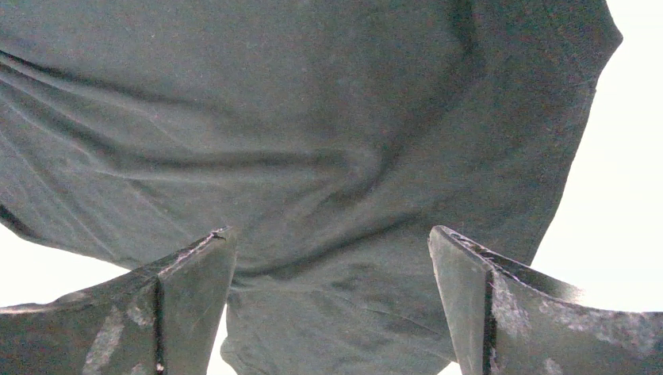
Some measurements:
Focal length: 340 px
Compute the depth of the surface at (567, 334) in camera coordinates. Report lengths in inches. 2.4 in
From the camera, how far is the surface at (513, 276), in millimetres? 86 mm
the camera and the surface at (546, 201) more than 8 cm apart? Yes
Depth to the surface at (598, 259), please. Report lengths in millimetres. 174 mm
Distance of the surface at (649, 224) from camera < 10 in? Yes
